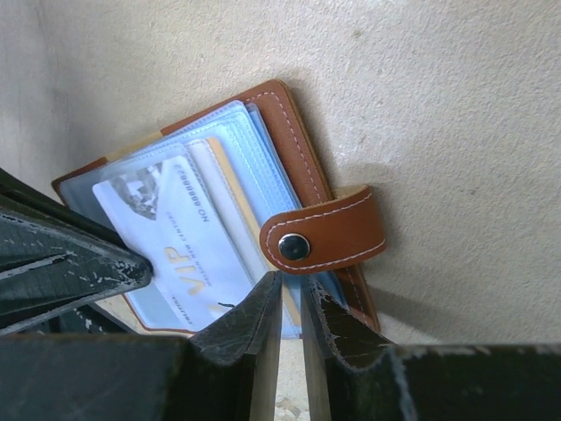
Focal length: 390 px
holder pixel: (293, 130)
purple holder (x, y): Not in view.
